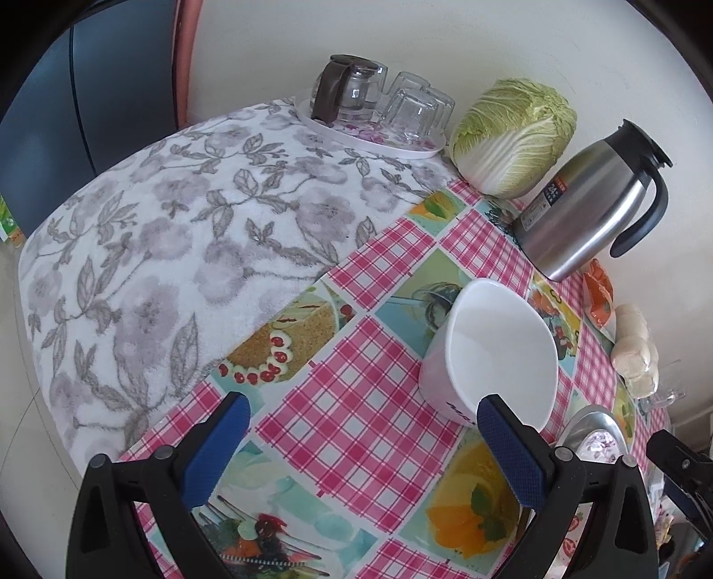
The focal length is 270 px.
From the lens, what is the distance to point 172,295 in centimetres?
17.9

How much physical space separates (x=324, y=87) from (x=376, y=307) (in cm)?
31.0

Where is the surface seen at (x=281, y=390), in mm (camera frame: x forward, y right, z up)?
(176, -54, -52)

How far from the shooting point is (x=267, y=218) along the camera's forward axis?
0.773ft

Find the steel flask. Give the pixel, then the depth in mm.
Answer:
[579,209], 250 mm

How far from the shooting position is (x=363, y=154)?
33.2cm

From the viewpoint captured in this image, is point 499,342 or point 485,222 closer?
point 499,342

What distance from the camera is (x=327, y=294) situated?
21.8 cm

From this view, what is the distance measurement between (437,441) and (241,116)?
493 mm

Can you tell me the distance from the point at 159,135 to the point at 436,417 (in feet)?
4.519

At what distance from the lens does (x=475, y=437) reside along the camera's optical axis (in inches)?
7.82

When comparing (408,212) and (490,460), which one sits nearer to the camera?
(490,460)

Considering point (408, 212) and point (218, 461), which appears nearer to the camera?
point (218, 461)

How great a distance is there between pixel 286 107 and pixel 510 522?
0.633 metres

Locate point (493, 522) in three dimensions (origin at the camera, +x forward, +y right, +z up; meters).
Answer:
(0.165, 0.115, -0.181)

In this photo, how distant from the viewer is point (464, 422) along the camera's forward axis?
0.601 feet

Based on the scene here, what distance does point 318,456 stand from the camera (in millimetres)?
163

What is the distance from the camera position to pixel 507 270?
0.301 metres
